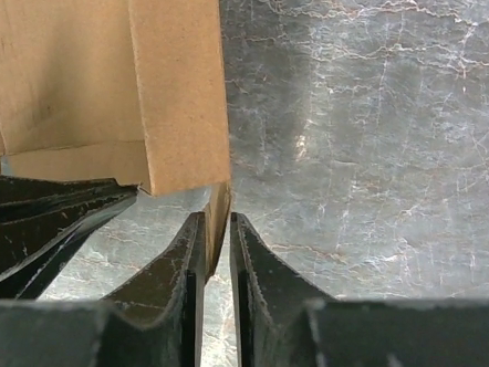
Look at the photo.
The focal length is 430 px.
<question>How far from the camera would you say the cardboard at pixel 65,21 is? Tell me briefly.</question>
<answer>Roughly 19.7 centimeters from the viewpoint.</answer>
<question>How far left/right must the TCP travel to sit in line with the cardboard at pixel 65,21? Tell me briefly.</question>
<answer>Approximately 6.8 centimeters to the left.</answer>
